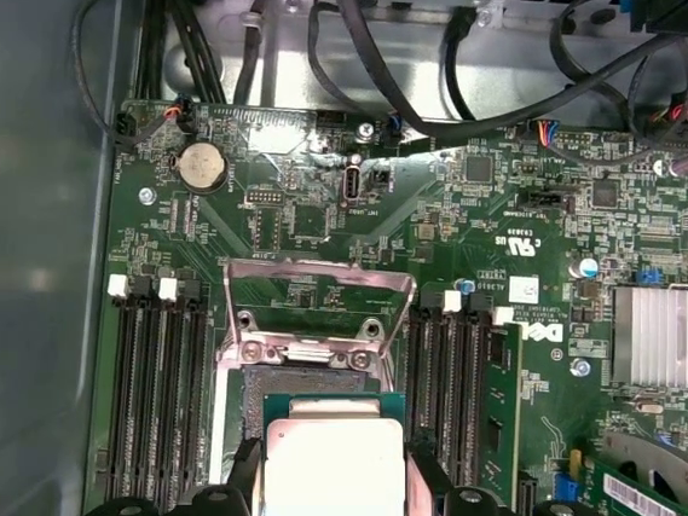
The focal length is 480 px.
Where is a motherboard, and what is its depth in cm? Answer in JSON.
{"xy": [283, 224], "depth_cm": 21.2}
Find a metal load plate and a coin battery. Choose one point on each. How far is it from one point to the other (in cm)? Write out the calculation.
Metal load plate: pixel (321, 293), depth: about 21.0 cm
Coin battery: pixel (202, 167), depth: about 20.7 cm
Difference across the image: about 7.5 cm
Depth difference = 21.0 - 20.7 = 0.3 cm
Distance = sqrt(difference across the image^2 + depth difference^2) = sqrt(7.5^2 + 0.3^2) = 7.5 cm
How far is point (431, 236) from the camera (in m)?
0.211
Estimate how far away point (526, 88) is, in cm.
23.1
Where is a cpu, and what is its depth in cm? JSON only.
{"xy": [333, 480], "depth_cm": 14.6}
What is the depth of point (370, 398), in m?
0.156
